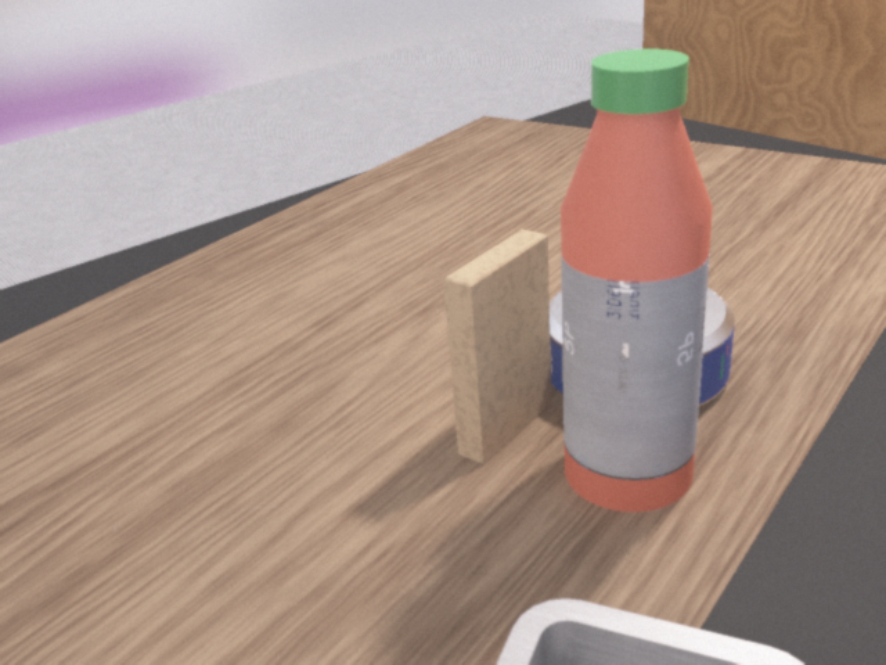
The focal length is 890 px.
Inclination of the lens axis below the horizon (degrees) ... 29 degrees
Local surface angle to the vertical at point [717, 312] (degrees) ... 88 degrees
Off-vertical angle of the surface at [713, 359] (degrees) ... 0 degrees
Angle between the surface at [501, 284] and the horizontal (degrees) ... 90 degrees
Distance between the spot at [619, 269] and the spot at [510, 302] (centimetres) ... 7.2 cm
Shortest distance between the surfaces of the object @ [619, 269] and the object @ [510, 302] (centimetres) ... 2.6 cm
